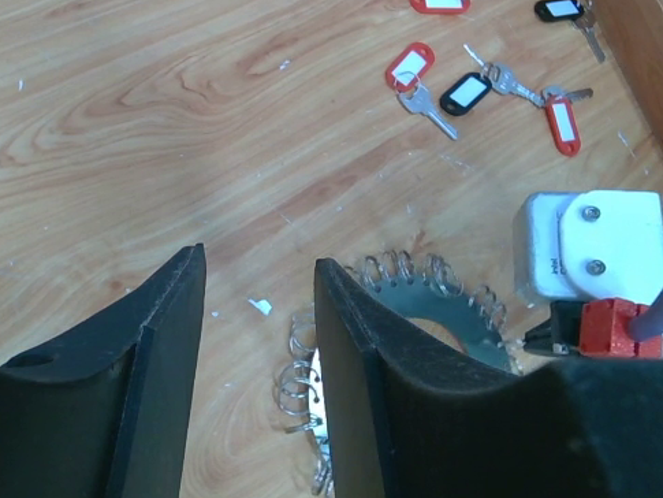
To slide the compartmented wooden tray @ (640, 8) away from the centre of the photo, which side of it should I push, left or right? left
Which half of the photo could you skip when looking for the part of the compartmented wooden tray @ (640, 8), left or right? left
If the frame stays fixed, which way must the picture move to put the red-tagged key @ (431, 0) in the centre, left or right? left
